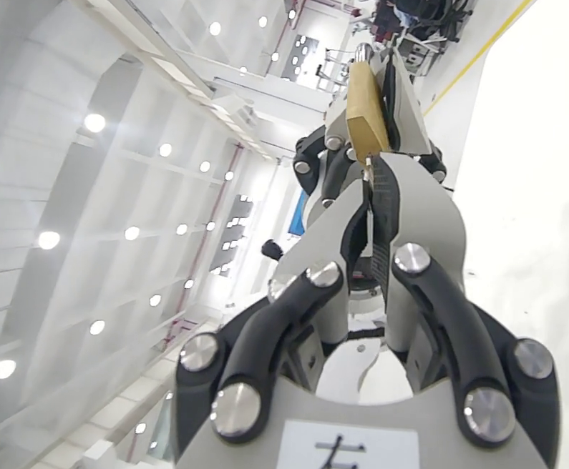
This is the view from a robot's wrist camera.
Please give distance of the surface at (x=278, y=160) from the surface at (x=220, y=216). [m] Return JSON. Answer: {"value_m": 1.49}
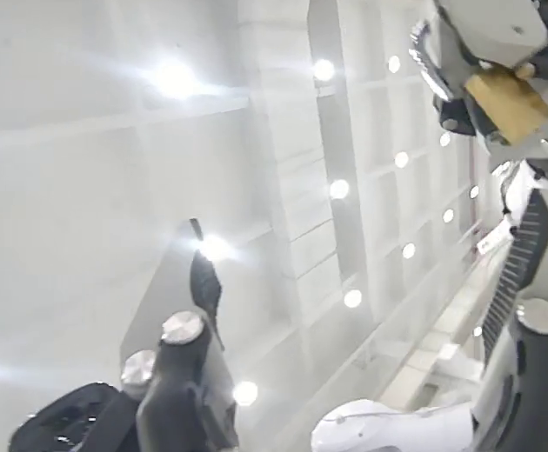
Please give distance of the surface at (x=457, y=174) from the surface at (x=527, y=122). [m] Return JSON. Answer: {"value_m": 7.32}
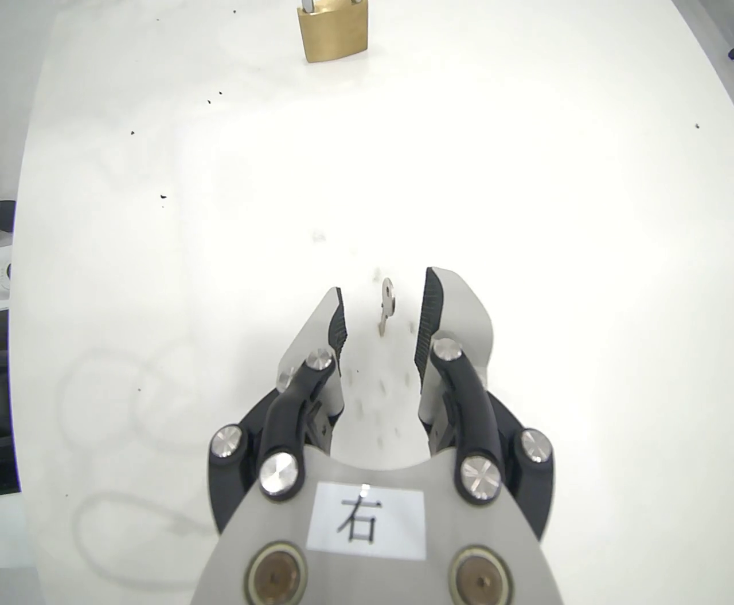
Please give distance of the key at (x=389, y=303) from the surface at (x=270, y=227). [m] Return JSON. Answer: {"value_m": 0.08}
